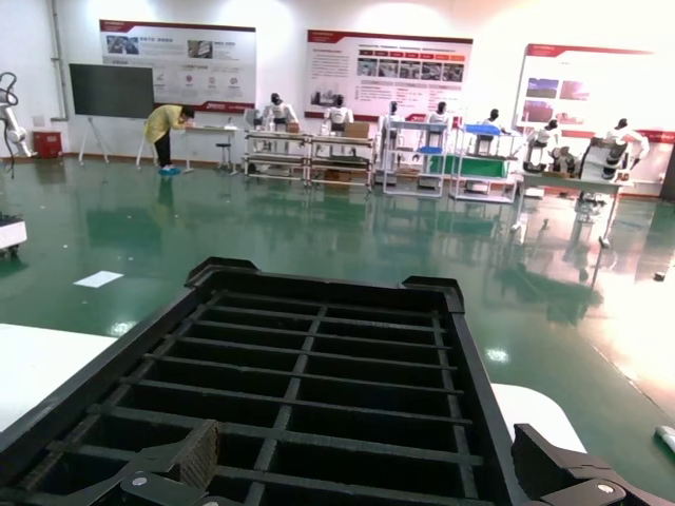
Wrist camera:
> What's the distance to pixel <410, 38> from the camera position? Tell me briefly.
Roughly 19.3 feet from the viewpoint.
> Range to pixel <469, 159>? Tell me briefly.
The depth is 18.1 feet.
> What is the depth value of pixel <402, 89>? Tell me briefly.
Somewhere near 19.9 feet.
> quick q: pixel <459, 192> under 10 feet from the cam? Write 1 for yes and 0 for no.
0
> Do you think pixel <638, 428> or pixel <80, 482> is closer to the camera? Tell me briefly.
That's pixel <80, 482>.
